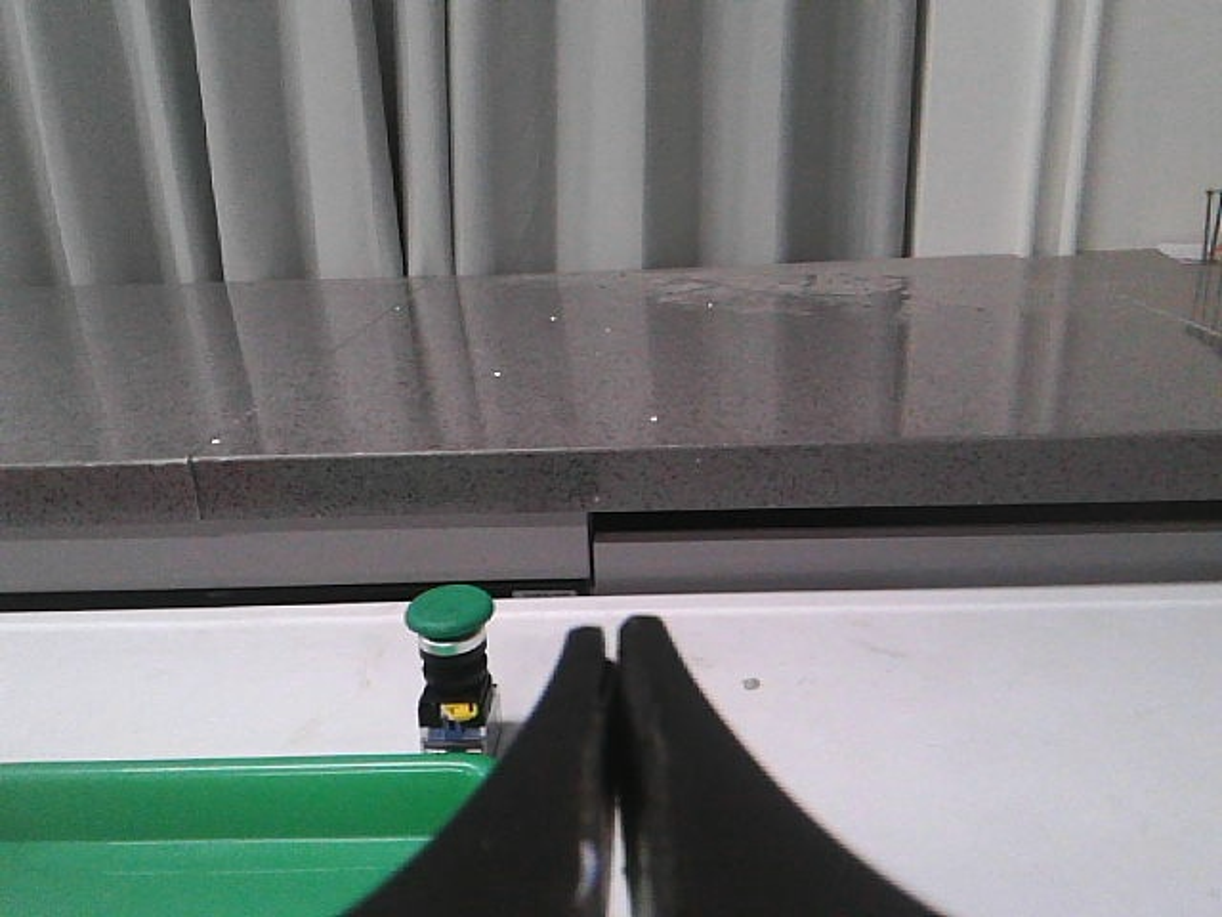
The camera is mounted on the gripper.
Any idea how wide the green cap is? 1.5 inches
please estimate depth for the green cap 16.0 inches
